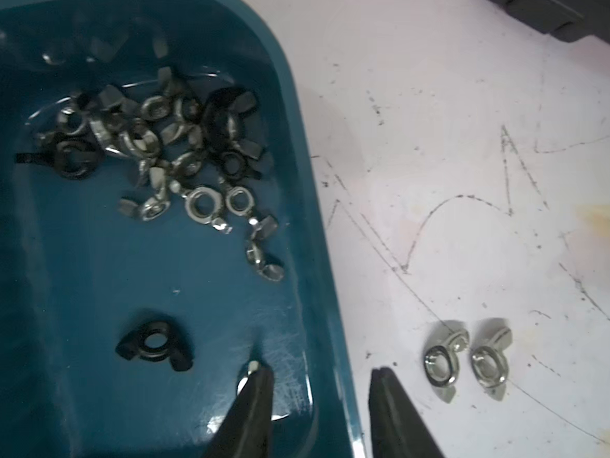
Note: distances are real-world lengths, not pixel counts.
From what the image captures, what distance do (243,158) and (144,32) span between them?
0.230 ft

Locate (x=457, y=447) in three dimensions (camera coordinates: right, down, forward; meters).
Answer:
(0.092, 0.121, 0.216)

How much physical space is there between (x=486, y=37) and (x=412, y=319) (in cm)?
16.2

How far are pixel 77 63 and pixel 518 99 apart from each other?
0.239 meters

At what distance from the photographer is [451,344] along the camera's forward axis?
0.689 ft

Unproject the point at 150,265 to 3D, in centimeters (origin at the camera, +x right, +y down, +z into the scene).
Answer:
(-8.4, 1.7, 19.8)

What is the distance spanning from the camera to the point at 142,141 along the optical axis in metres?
0.183

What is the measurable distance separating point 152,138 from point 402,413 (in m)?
0.166

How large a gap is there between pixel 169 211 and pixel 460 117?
0.567 feet

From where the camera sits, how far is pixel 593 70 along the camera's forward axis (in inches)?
7.67

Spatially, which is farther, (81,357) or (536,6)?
(81,357)

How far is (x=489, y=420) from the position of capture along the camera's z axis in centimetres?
21.6

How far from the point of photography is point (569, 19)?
16.0 centimetres

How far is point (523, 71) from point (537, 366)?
0.546 feet

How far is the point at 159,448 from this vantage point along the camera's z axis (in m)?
0.209

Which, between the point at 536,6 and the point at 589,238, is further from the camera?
the point at 589,238

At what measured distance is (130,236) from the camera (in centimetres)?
19.6

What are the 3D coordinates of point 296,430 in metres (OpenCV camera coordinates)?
(-0.004, 0.105, 0.209)

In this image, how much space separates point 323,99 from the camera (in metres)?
0.193

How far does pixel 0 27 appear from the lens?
0.445ft
